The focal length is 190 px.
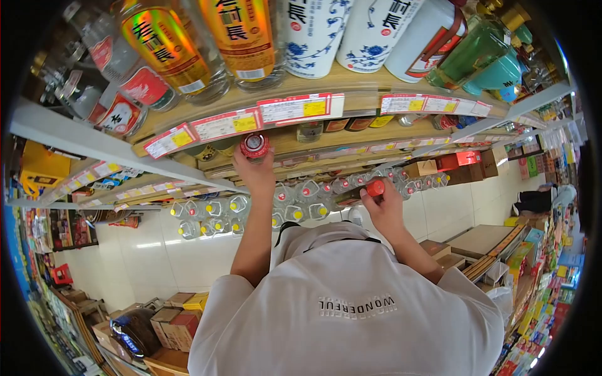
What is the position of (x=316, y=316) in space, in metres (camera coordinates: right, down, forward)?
(0.022, 0.167, 0.212)

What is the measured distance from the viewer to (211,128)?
232mm

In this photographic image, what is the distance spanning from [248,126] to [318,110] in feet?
0.314

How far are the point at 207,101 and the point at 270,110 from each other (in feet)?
0.292

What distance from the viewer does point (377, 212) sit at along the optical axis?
0.363 meters

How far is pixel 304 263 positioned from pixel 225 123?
276 mm

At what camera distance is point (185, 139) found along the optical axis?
0.774 feet

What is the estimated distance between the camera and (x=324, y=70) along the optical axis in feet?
0.708

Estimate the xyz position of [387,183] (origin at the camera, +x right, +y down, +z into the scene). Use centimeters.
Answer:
(17.7, -1.3, 36.3)

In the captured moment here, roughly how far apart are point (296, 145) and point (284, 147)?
3.5 cm

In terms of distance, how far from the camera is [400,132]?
0.547 metres

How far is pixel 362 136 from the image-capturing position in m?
0.536

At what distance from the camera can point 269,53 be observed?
0.151 meters

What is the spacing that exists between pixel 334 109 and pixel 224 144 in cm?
28.4

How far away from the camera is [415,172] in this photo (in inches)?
48.75

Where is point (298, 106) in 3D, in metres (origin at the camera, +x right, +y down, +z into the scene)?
(-0.002, -0.106, 0.232)

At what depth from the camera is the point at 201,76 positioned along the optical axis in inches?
6.40

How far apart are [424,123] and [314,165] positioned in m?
0.484
